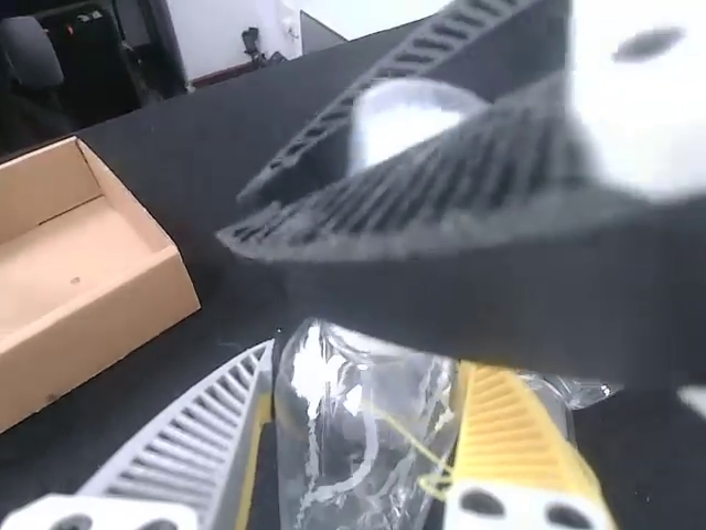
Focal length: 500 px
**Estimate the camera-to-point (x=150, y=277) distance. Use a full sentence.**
In camera coordinates, point (x=150, y=277) has a depth of 29.2 centimeters.

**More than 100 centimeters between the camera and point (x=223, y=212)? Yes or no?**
no

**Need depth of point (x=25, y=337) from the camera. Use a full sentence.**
The z-distance from the camera to point (x=25, y=337) is 26.9 centimeters.

